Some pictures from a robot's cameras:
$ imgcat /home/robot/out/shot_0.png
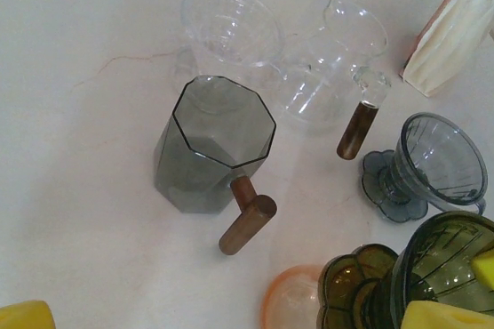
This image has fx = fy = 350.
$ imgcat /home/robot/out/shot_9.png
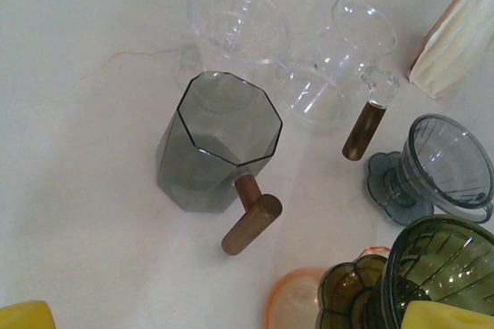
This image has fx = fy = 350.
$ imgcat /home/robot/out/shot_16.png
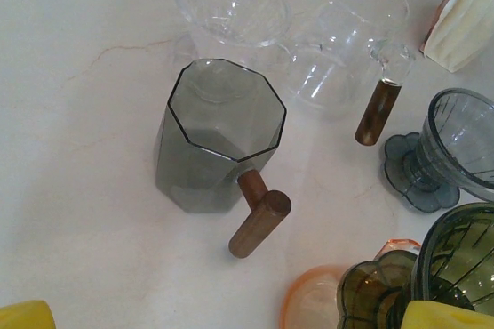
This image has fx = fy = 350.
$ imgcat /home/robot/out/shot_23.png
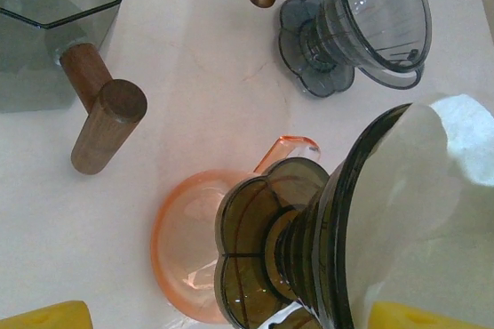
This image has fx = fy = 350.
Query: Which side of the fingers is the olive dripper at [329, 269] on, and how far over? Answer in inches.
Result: right 1.1 inches
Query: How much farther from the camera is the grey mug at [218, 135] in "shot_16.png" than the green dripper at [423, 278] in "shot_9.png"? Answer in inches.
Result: 4.6 inches
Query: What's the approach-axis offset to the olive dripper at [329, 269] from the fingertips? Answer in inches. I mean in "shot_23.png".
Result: 0.2 inches
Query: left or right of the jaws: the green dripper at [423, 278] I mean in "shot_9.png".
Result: right
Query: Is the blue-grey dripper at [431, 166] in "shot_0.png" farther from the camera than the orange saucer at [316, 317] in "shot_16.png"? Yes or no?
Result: yes
